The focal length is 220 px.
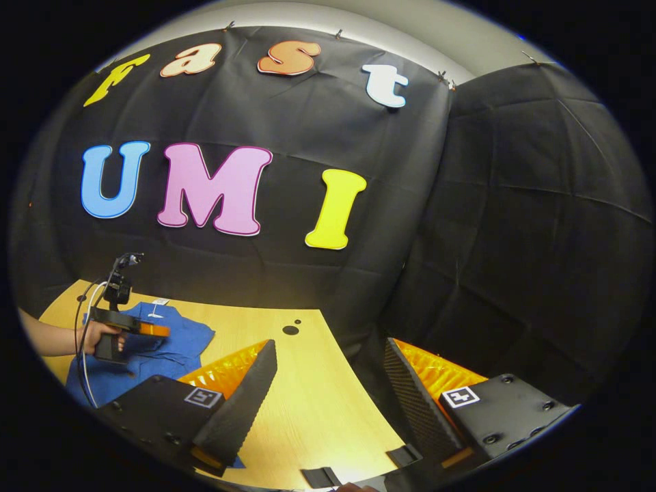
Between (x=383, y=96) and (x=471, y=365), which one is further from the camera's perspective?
(x=383, y=96)

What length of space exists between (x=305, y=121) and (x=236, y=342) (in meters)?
0.82

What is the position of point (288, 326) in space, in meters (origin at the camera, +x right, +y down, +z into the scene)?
(-0.138, 0.317, 0.702)

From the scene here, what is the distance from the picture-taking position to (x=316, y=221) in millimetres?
757

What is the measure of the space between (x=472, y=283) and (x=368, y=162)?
59.6 centimetres

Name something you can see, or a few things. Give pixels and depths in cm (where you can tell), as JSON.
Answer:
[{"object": "shirt", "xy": [177, 345], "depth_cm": 43.9}, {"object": "cable", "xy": [85, 369]}]

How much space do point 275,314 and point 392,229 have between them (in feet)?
1.97

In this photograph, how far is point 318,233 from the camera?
77.4 centimetres

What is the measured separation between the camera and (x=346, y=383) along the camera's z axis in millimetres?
458

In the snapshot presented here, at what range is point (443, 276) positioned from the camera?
70.8cm

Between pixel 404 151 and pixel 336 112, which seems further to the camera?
pixel 404 151

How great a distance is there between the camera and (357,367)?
973mm

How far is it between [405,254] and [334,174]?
1.647 ft

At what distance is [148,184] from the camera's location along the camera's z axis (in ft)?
1.72

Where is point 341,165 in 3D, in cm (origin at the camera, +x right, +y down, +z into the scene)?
(4.7, -31.8, 71.8)

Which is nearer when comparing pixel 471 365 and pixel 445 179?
pixel 471 365

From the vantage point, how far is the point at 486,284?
52.8cm

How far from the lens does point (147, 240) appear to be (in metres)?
0.58
